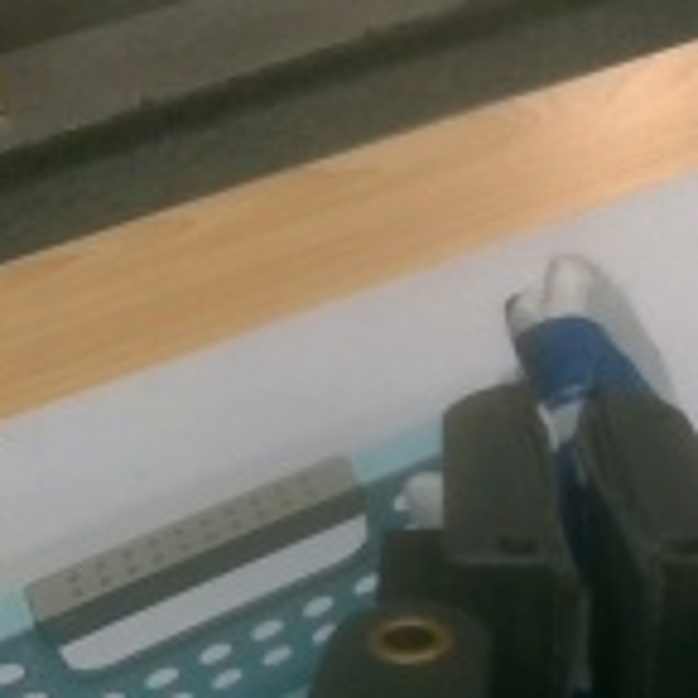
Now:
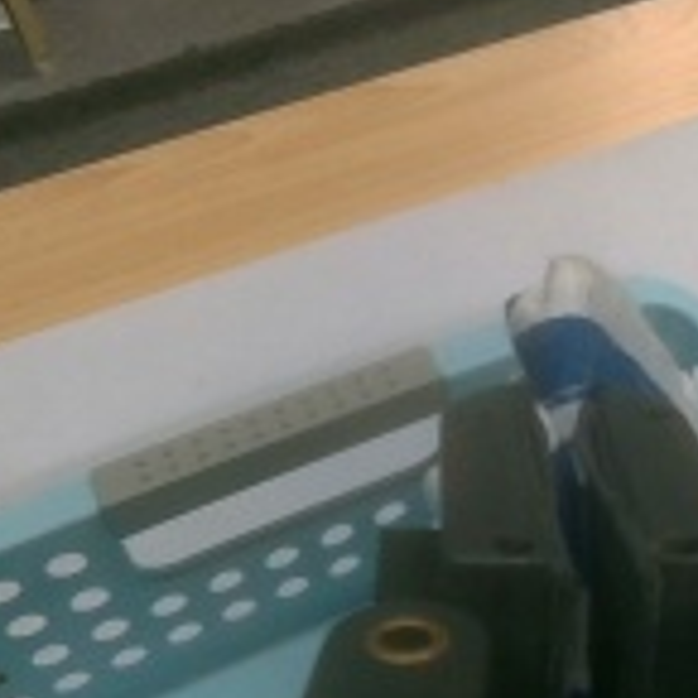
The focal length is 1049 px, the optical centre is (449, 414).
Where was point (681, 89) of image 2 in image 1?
[606, 168]
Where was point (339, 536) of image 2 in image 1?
[269, 631]
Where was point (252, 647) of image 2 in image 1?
out of view
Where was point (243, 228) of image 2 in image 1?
[185, 315]
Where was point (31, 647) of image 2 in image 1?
out of view
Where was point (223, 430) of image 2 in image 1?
[153, 543]
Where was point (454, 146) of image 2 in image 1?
[389, 229]
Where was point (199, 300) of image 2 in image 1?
[141, 391]
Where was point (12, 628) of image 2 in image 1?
out of view
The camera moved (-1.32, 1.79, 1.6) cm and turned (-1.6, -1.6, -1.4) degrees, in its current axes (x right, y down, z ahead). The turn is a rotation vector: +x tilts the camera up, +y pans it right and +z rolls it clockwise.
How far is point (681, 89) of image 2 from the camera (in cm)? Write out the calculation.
Same point in image 1: (606, 168)
Lens distortion: small
Corrected for the turn = (606, 168) rotated by (1.6, 1.6, 1.4) degrees = (644, 140)
Shift in y = 140 - 89 = 51 px
Pixels from centre = 140 - 414 = -274 px
Depth = (focal length · move down - pixels from centre · move ahead) / shift = (1049 · 1.79 - (-274) · 1.6) / 51 = (1877.71 - (-438.4)) / 51 = 2316.11 / 51 = 45.4 cm
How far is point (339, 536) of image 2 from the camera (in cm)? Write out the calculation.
Same point in image 1: (269, 631)
Lens distortion: small
Corrected for the turn = (269, 631) rotated by (1.6, 1.6, 1.4) degrees = (295, 596)
Shift in y = 596 - 536 = 60 px
Pixels from centre = 596 - 414 = 182 px
Depth = (focal length · move down - pixels from centre · move ahead) / shift = (1049 · 1.79 - 182 · 1.6) / 60 = (1877.71 - 291.2) / 60 = 1586.51 / 60 = 26.4 cm
